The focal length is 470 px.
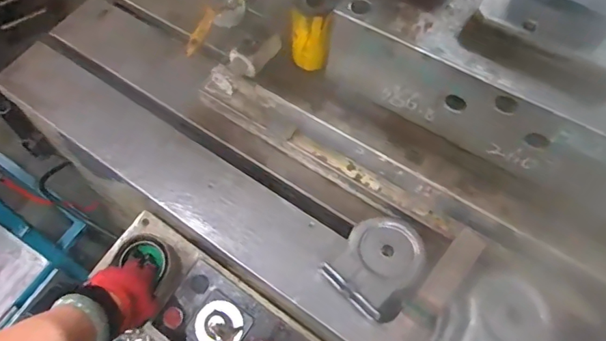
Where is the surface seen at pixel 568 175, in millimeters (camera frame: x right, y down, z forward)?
(256, 5, 498)

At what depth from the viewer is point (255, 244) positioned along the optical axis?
67.5cm

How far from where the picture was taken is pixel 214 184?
0.71m

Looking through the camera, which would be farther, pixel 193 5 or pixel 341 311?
pixel 193 5

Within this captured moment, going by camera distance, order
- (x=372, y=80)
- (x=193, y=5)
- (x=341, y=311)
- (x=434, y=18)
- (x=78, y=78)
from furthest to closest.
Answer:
1. (x=193, y=5)
2. (x=78, y=78)
3. (x=341, y=311)
4. (x=372, y=80)
5. (x=434, y=18)

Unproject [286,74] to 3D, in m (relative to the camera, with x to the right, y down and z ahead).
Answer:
(-0.024, -0.131, 0.641)

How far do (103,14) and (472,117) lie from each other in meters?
0.68

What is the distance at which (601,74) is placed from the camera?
0.47m

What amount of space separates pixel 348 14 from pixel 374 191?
0.26 m

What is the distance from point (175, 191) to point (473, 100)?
43.1 centimetres

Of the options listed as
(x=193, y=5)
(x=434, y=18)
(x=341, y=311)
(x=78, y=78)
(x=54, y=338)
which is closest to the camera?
(x=54, y=338)

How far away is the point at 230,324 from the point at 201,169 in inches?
9.31

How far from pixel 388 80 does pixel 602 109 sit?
0.20 metres

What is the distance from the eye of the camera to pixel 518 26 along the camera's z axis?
47.5 centimetres

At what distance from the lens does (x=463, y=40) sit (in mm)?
492

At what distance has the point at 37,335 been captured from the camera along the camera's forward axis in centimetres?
42.0

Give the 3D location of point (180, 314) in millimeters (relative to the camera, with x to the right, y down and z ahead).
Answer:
(-180, 209, 663)

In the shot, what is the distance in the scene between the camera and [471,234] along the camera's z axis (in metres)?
0.58

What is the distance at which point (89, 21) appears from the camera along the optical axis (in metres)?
0.83

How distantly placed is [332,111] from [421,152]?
0.12 meters

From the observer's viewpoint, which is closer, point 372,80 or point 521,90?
point 521,90

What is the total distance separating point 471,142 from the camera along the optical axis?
0.54m
